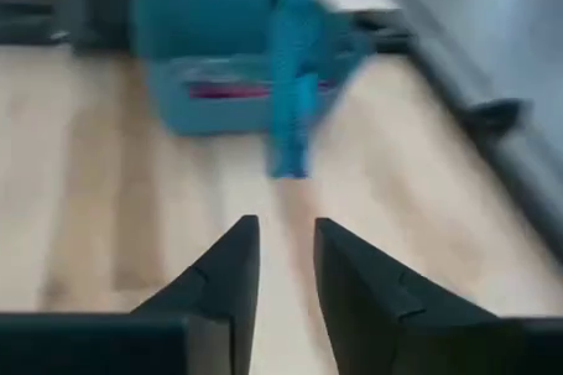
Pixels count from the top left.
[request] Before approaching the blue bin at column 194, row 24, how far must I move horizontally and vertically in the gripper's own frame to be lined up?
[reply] 2.7in left, 1.9in up
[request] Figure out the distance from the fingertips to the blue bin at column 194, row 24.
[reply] 14.2in
